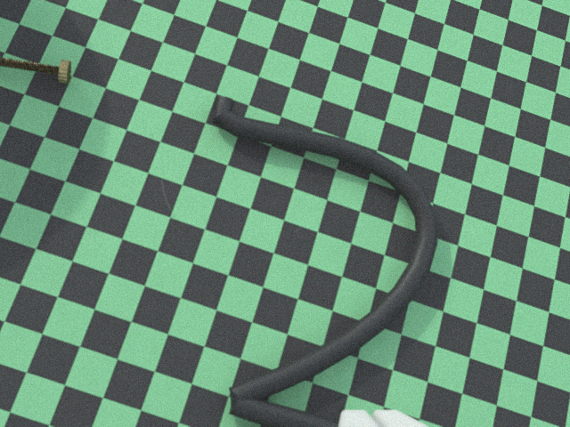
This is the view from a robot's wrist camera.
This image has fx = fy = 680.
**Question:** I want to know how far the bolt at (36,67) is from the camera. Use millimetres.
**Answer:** about 207 millimetres

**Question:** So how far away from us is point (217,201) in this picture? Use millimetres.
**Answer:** about 210 millimetres

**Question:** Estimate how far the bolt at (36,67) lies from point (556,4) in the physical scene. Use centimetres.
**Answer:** about 18.6 centimetres

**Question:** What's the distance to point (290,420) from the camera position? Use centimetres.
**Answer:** about 18.9 centimetres

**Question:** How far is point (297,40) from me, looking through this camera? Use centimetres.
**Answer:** about 23.2 centimetres

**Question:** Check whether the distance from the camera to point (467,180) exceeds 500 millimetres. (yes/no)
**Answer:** no

